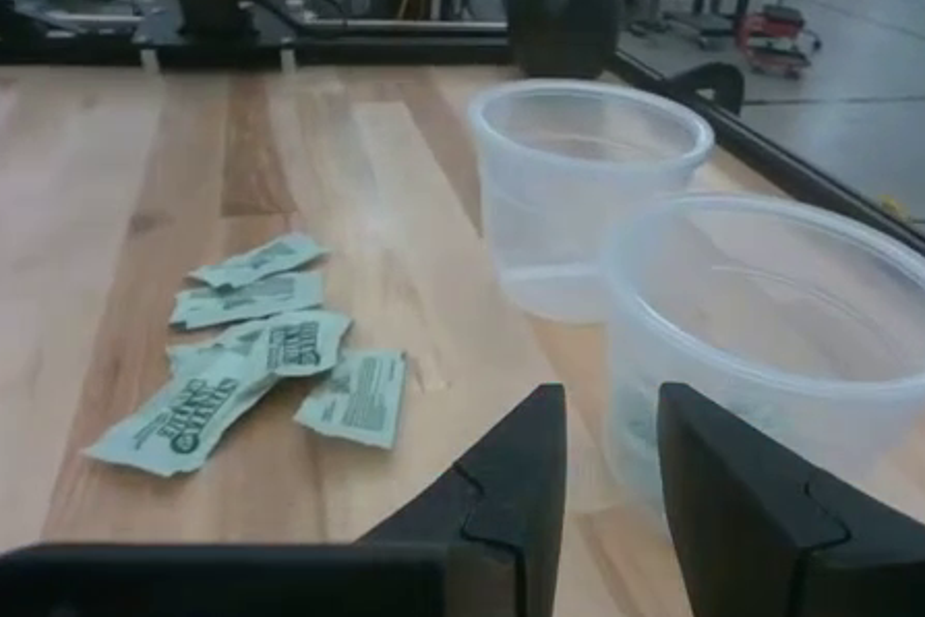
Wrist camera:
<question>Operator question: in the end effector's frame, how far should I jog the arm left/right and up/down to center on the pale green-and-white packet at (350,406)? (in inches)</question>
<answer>3.3 inches to the left and 2.9 inches down</answer>
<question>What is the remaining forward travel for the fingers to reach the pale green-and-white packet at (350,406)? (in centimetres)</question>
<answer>roughly 12.8 centimetres</answer>
